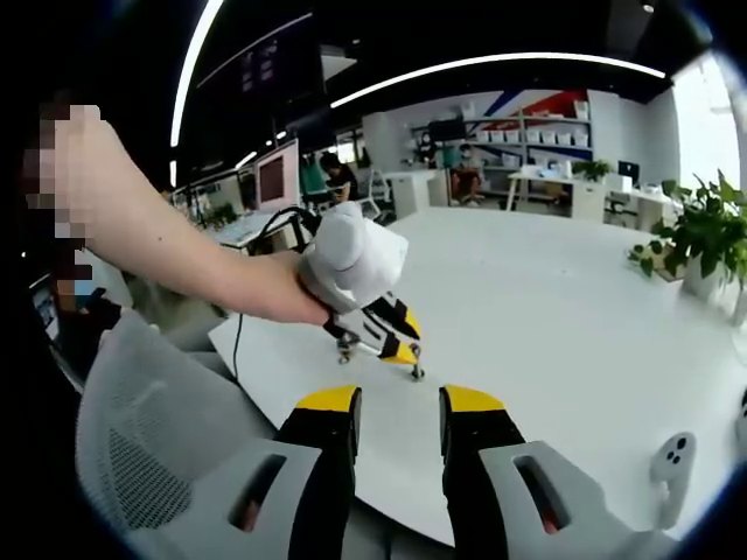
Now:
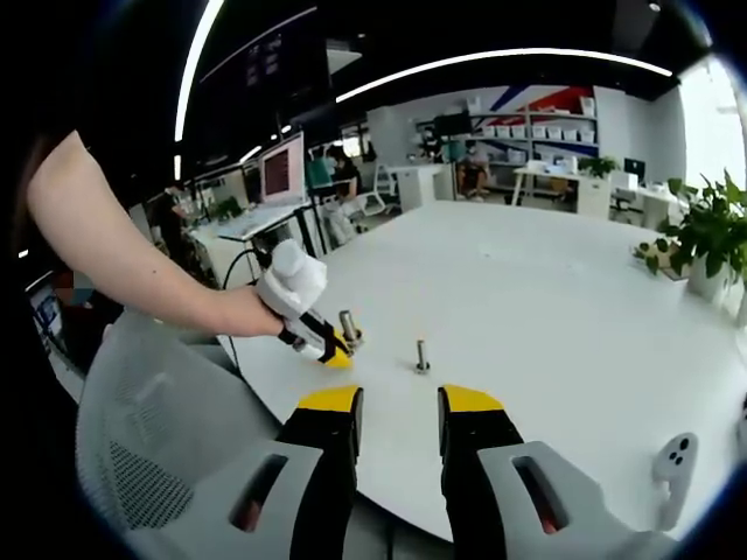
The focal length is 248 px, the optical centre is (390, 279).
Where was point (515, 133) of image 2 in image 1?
[509, 138]
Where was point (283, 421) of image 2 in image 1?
[280, 424]
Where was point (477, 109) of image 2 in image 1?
[472, 114]
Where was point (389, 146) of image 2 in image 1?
[383, 152]
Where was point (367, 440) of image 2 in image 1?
[365, 441]
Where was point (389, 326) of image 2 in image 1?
hidden
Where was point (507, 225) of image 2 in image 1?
[503, 230]
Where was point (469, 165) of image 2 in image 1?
[463, 170]
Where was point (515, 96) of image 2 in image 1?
[509, 101]
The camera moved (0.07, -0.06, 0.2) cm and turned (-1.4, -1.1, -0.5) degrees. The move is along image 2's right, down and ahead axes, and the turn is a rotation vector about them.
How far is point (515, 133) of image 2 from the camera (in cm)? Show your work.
Match in image 1: (509, 138)
Lens distortion: too large to triangulate
Depth ≈ 383.0 cm
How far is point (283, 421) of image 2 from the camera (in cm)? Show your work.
Match in image 1: (280, 424)
Lens distortion: too large to triangulate
Depth ≈ 28.2 cm
